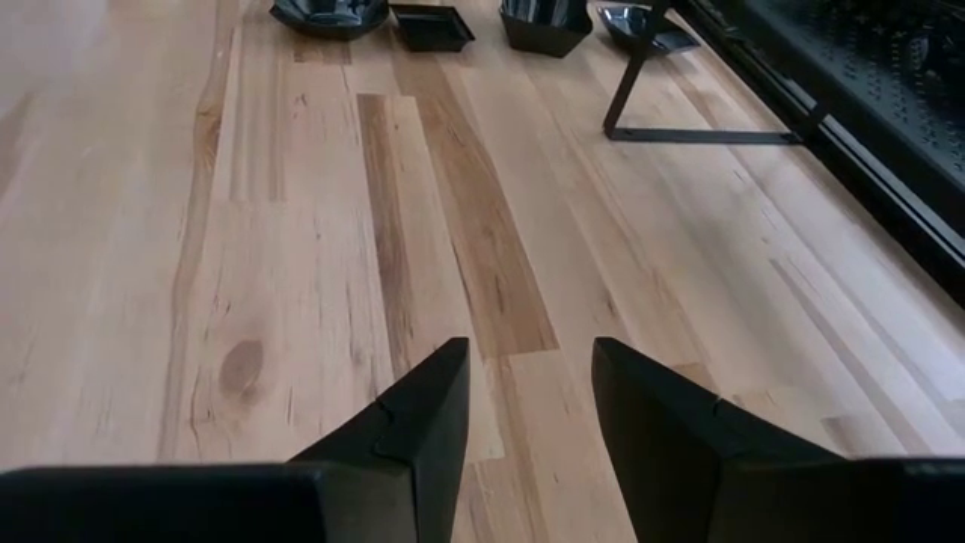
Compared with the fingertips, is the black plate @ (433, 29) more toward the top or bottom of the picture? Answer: top
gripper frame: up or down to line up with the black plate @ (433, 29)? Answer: up
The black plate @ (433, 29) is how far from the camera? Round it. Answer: 43 centimetres
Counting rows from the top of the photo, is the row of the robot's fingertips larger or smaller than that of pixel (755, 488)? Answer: smaller
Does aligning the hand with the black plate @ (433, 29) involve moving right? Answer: nope
